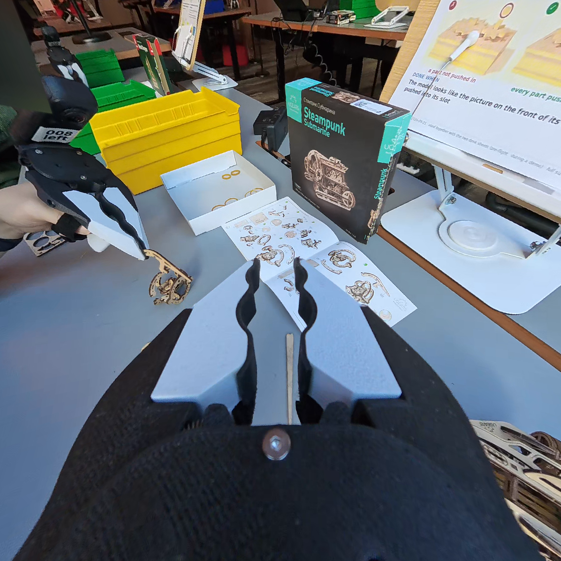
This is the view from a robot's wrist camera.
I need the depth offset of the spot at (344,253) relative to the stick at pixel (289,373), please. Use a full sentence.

How much farther the spot at (344,253) is than the stick at pixel (289,373) from the camera: 3.4 in.

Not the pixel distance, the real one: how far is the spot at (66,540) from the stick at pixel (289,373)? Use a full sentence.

The stick at pixel (289,373) lies at a distance from the spot at (66,540) of about 9.1 in.

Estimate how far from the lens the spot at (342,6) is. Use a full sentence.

The spot at (342,6) lies at roughly 68.5 in from the camera.

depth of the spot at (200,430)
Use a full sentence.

Measured from the camera, the spot at (200,430) is 2.1 in away.

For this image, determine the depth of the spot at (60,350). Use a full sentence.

The spot at (60,350) lies at roughly 11.7 in from the camera.

